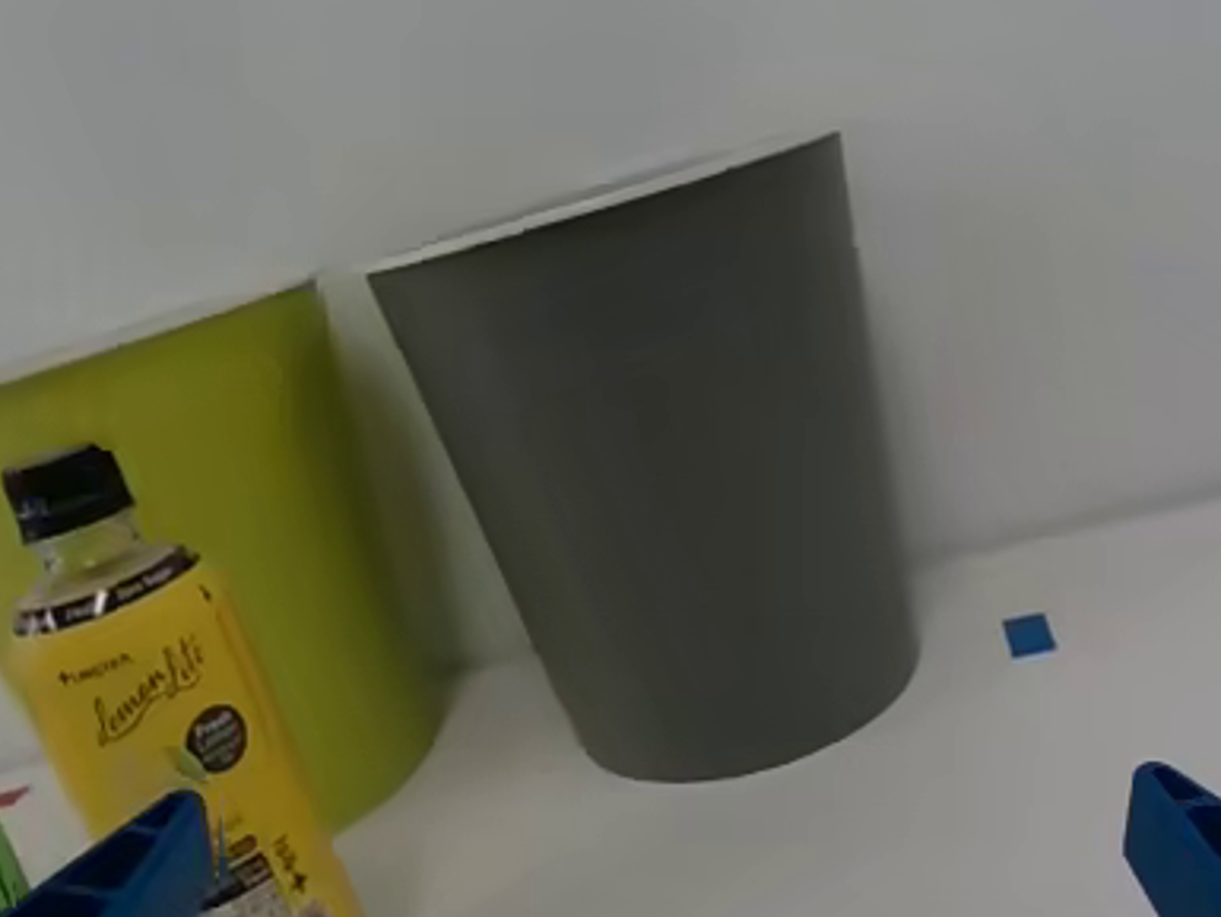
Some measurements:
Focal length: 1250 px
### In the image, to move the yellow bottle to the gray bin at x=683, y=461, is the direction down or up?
Up

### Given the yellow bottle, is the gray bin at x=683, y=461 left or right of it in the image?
Right

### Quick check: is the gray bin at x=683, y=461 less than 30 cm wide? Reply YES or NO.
YES

